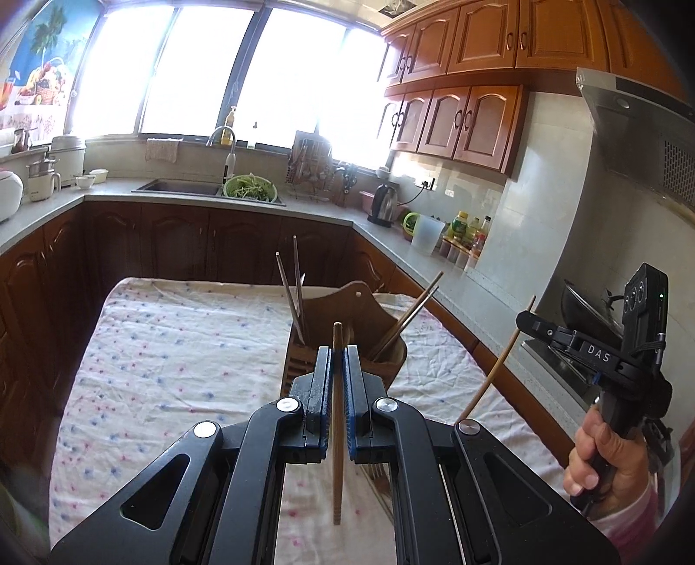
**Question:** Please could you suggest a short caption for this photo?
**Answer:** Grippers at work in a sunny kitchen

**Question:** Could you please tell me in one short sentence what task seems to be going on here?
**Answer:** Chopsticks seem to be being sorted into or out of a holder with hand-held grippers.

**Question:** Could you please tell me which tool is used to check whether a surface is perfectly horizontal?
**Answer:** A spirit level

**Question:** Could you estimate how far the cloth-covered table @ (x=182, y=348) is from the camera? Tell me briefly.
**Answer:** 38.6 cm or so.

**Question:** In this picture, how far from the camera is pixel (x=358, y=197)? Tell me briefly.
**Answer:** Depth: 175.5 cm.

**Question:** the depth at the wooden utensil holder @ (x=374, y=313)? Answer in a sentence.
**Answer:** It's roughly 36.1 cm from the lens.

**Question:** depth of pixel (x=175, y=450)
Tell me briefly.
**Answer:** 4.9 cm or so.

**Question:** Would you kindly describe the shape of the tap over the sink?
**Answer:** Curved, like an upside-down hook

